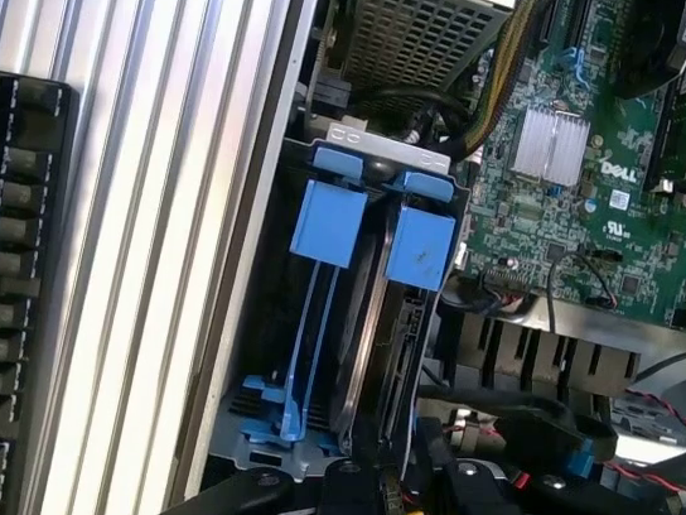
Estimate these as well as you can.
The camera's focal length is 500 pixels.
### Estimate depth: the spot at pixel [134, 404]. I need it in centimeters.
32.4 centimeters from the camera.

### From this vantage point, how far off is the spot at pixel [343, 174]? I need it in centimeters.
Maybe 17.1 centimeters.

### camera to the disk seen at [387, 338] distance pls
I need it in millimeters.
Roughly 180 millimeters from the viewpoint.

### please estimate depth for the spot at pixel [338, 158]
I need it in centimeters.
Looks like 17.0 centimeters.

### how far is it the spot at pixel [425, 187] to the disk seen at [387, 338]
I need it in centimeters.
~5.6 centimeters

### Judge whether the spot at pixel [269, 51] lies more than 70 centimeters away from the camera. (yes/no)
no

